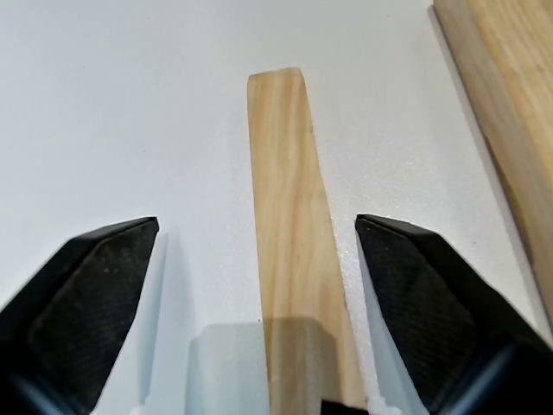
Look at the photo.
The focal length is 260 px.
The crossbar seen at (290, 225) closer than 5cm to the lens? No.
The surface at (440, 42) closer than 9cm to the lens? No.
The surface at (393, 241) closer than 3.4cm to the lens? No.
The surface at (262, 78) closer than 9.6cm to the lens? No.
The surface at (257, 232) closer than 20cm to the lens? Yes.
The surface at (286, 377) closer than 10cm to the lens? Yes.
